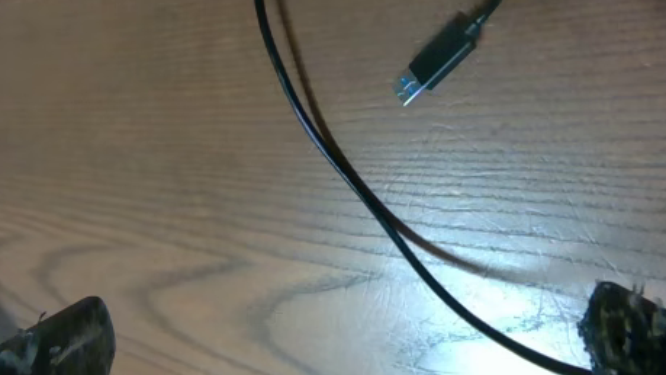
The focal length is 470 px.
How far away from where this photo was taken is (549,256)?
8.07 inches

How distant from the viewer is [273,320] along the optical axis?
283 millimetres

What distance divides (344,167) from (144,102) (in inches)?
5.37

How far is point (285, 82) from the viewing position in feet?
0.775

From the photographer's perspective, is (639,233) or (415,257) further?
(415,257)

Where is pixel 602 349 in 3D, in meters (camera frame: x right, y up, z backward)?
(0.051, -0.031, -0.090)

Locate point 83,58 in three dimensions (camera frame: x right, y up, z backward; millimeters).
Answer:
(-160, 83, -299)

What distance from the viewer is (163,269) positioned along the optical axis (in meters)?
0.315

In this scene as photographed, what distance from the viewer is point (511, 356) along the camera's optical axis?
224 millimetres

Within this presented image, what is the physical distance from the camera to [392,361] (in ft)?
0.832

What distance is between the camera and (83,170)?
1.067 ft

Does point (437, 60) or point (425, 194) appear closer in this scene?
point (437, 60)

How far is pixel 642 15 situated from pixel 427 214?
0.117 metres

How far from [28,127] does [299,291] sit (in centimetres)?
23.8

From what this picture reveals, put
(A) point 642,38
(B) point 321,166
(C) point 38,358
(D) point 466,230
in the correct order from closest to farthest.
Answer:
1. (C) point 38,358
2. (A) point 642,38
3. (D) point 466,230
4. (B) point 321,166

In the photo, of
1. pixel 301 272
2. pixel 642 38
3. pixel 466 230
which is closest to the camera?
pixel 642 38

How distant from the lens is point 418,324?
0.242 m

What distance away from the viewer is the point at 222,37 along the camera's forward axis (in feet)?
0.816

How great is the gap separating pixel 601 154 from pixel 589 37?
0.152ft

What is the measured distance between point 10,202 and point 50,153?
74mm

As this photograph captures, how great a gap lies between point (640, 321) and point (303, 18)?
0.630ft

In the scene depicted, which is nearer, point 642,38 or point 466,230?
point 642,38

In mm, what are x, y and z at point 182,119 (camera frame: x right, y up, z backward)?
(-88, 40, -275)
